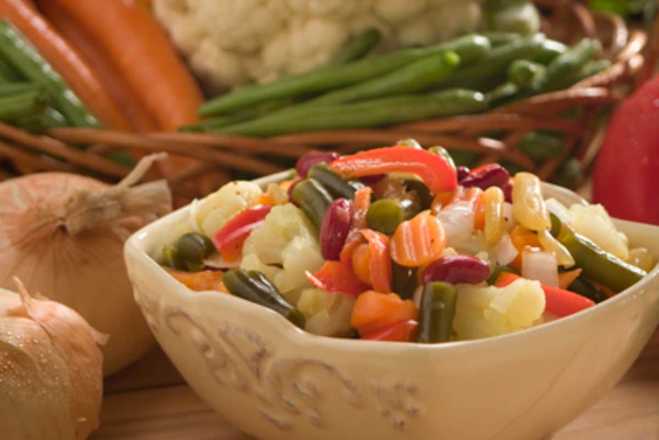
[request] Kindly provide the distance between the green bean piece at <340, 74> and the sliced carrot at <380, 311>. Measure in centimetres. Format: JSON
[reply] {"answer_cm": 18.6}
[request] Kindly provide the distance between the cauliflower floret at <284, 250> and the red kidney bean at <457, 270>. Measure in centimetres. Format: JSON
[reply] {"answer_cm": 5.0}
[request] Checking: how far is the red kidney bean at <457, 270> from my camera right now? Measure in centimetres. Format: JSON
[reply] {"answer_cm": 30.7}
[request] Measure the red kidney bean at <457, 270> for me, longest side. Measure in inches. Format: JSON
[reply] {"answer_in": 0.6}
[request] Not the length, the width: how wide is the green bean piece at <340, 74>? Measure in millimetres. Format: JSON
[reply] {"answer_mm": 8}
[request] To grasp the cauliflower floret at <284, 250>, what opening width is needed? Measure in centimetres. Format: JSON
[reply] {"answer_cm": 2.6}
